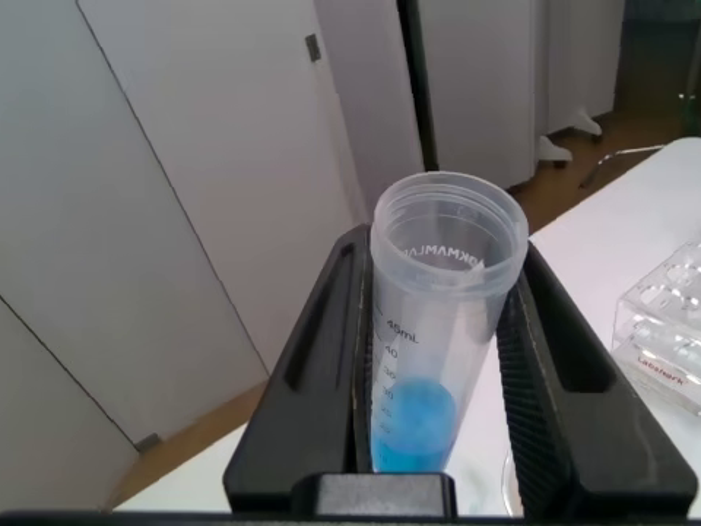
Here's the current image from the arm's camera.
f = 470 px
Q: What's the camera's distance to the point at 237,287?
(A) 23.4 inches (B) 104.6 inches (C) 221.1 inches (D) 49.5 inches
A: D
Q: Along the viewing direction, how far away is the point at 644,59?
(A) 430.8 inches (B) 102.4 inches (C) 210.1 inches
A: B
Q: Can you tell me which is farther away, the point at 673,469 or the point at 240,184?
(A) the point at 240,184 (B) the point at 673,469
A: A
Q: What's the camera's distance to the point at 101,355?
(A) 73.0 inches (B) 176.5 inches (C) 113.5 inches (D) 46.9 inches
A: D
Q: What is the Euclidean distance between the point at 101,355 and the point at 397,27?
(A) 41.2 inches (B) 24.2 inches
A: A
